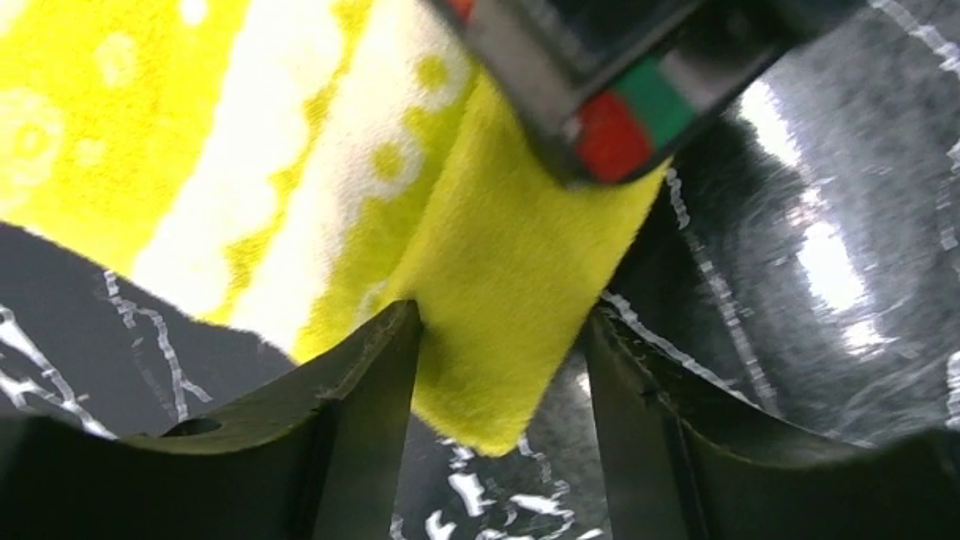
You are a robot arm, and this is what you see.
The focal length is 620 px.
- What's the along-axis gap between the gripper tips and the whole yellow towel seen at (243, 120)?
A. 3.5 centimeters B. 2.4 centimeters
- A.
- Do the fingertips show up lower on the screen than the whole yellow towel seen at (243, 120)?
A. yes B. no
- A.
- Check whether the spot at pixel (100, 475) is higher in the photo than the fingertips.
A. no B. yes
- A.
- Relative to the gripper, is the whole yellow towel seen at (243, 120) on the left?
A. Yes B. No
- A.
